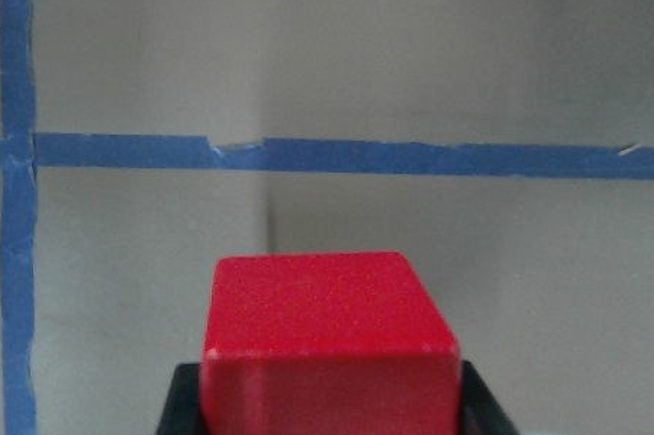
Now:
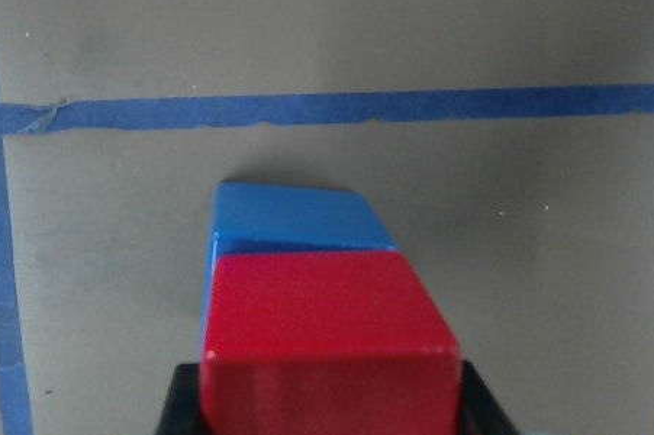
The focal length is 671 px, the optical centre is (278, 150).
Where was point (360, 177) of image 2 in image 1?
out of view
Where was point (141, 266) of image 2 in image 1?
out of view
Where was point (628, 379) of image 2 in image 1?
out of view
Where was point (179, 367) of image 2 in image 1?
on the gripper
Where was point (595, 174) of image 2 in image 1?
out of view
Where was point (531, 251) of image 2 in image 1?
out of view
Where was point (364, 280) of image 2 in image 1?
moved
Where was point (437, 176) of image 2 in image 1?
out of view
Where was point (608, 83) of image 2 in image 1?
out of view
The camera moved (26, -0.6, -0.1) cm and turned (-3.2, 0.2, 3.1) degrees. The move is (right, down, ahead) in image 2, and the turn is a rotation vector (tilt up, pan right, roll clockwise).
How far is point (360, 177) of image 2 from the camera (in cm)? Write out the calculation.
In image 1: out of view, so can't triangulate
Depth by eye ≈ 21.9 cm
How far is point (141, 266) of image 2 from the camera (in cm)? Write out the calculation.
In image 1: out of view, so can't triangulate
Depth by eye ≈ 22.1 cm
